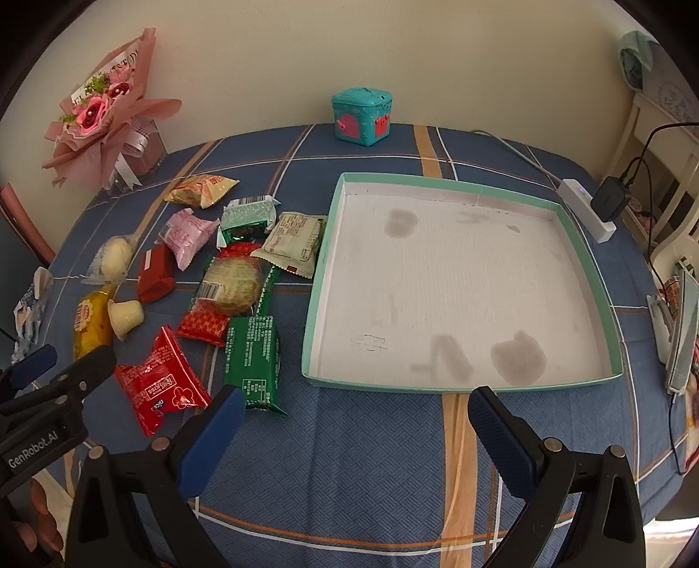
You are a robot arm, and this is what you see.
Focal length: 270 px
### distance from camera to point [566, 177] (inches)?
13.7

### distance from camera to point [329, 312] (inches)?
8.9

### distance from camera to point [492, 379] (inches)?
7.5

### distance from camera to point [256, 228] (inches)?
10.3

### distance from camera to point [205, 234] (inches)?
9.8

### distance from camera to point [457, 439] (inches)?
6.7

